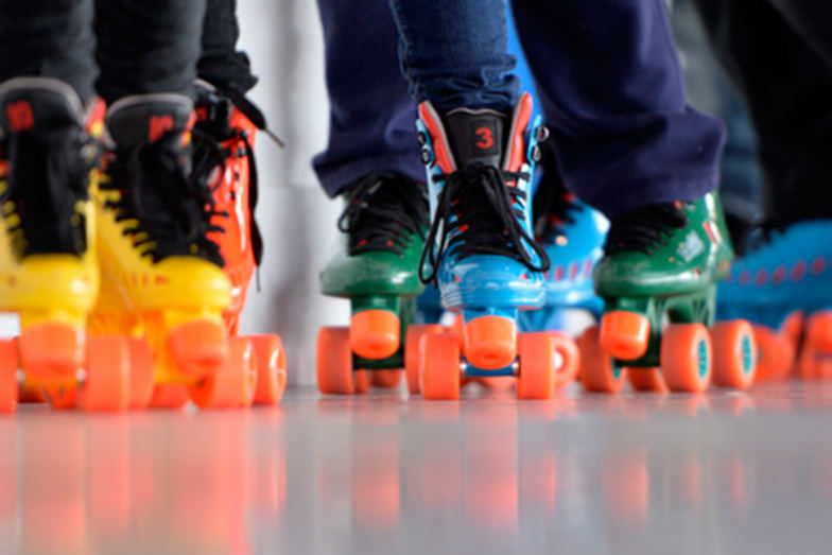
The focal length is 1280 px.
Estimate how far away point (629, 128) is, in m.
1.231
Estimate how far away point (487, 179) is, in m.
1.004
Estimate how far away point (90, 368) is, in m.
0.887
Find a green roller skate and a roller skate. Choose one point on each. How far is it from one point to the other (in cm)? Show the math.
Green roller skate: pixel (373, 282), depth ≈ 113.0 cm
Roller skate: pixel (238, 225), depth ≈ 107.7 cm
Offset in the image plane ≈ 12.2 cm
Depth offset = 113.0 - 107.7 = 5.3 cm
Total distance = sqrt(offset in the image plane^2 + depth offset^2) = sqrt(12.2^2 + 5.3^2) = 13.3 cm
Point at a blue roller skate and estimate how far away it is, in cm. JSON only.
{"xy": [483, 250], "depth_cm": 99.3}
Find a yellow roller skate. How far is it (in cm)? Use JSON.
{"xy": [167, 257], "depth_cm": 92.8}
